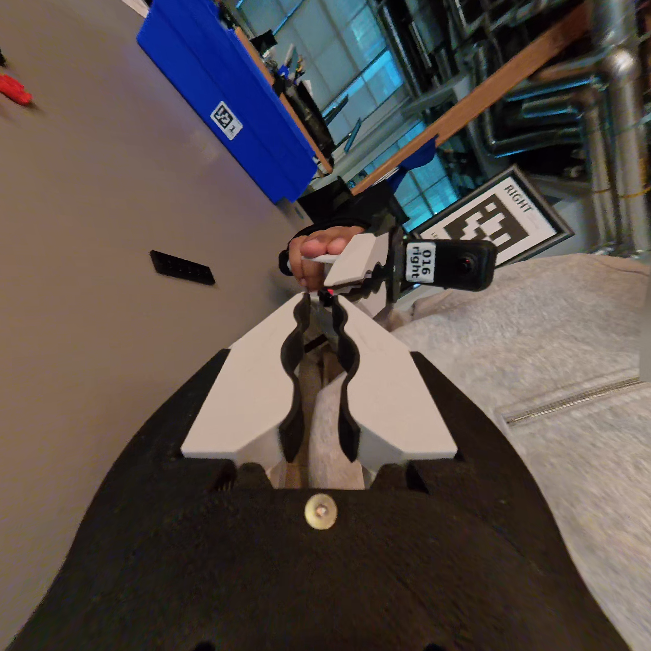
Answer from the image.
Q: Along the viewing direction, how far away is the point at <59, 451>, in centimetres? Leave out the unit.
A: 10.0
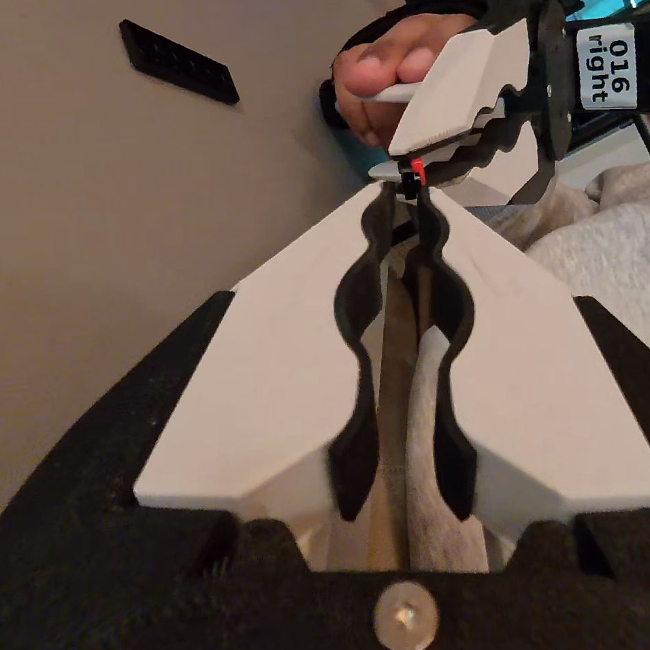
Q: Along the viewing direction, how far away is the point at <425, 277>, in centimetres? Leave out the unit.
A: 31.6
